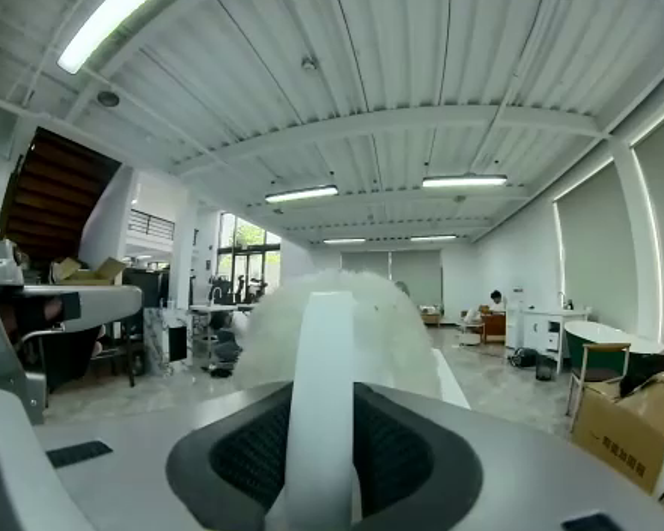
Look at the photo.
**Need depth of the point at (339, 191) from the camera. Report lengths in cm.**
403.0 cm

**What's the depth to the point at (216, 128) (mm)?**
2265 mm

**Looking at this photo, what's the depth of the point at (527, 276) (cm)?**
350.9 cm

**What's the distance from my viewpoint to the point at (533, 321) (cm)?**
274.0 cm

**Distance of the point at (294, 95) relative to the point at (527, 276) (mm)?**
4708 mm

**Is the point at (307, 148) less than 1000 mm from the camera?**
nope

